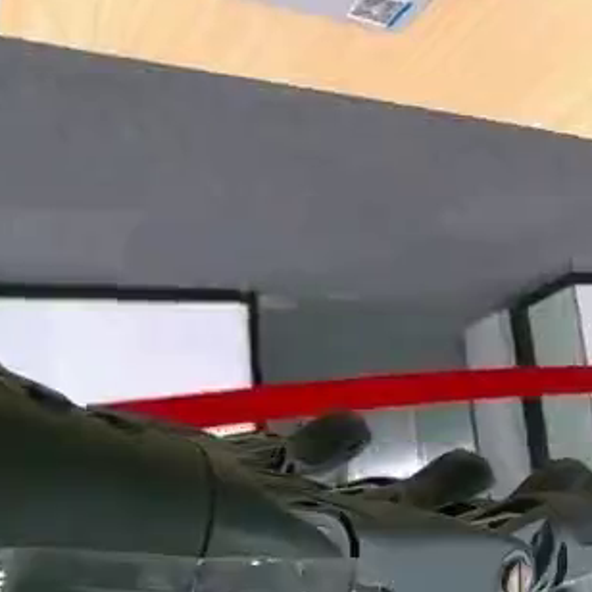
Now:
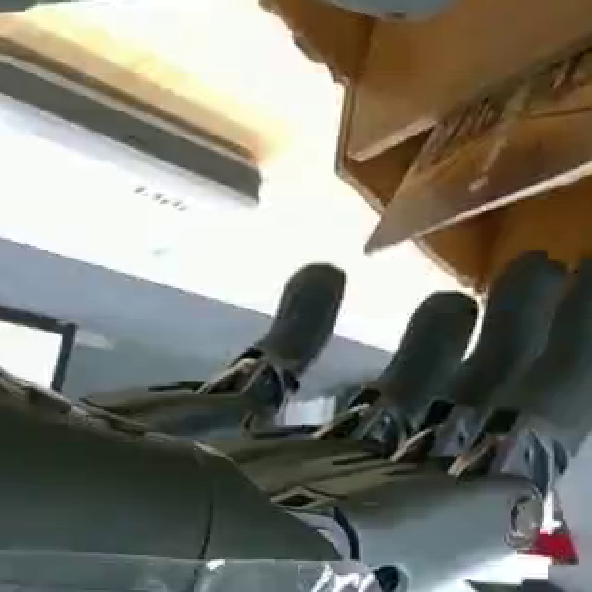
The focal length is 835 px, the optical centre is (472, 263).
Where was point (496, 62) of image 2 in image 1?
out of view
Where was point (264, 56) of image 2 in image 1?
out of view
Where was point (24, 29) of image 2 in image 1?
out of view
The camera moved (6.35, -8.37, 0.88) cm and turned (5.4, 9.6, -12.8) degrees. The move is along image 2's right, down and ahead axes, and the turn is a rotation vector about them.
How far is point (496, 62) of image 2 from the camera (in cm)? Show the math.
Match in image 1: out of view, so can't triangulate
Estimated depth: about 15.6 cm
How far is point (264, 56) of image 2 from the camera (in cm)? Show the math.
Match in image 1: out of view, so can't triangulate
Estimated depth: about 28.7 cm
